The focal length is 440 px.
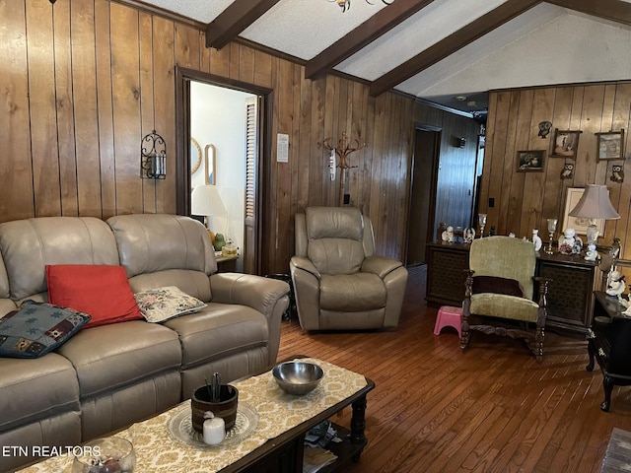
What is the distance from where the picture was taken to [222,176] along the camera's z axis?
475 cm

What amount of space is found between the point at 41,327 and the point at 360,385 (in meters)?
1.45

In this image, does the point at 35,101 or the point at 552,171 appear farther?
the point at 552,171

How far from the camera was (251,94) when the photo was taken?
13.3ft

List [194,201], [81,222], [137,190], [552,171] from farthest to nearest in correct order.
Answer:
1. [552,171]
2. [194,201]
3. [137,190]
4. [81,222]

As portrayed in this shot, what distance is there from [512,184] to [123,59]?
13.9ft

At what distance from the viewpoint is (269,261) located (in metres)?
4.25

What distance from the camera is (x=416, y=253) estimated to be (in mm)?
6707

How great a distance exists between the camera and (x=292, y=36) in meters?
3.87

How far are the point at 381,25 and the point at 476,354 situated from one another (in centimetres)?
284

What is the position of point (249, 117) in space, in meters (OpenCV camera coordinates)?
(-0.65, -1.17, 4.39)

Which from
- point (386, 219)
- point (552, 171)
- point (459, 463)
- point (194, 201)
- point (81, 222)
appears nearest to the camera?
point (459, 463)

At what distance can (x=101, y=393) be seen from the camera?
201cm

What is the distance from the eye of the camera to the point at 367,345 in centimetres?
354

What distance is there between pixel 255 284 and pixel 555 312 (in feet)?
8.97

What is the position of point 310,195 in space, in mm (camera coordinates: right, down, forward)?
(-56, -425, 4613)

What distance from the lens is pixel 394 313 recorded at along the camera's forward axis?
150 inches

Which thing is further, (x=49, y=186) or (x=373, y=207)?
(x=373, y=207)

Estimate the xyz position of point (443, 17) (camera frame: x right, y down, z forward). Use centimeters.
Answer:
(120, -207, 418)

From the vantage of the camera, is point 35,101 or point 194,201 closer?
point 35,101

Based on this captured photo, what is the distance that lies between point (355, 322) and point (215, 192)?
1693 millimetres

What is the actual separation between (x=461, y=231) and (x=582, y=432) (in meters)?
2.61

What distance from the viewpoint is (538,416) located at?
2.55m
